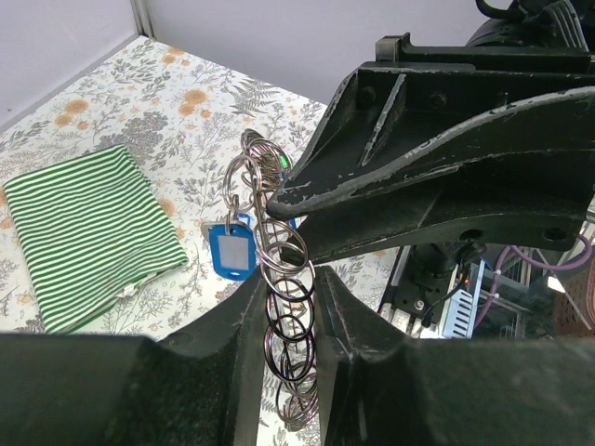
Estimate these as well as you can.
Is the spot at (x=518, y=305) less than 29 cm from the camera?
No.
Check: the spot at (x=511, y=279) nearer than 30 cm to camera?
No.
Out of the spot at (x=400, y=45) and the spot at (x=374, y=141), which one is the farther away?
The spot at (x=400, y=45).
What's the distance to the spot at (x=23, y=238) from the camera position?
Approx. 51.0 cm.
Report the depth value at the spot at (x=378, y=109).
Approx. 16.0 cm.
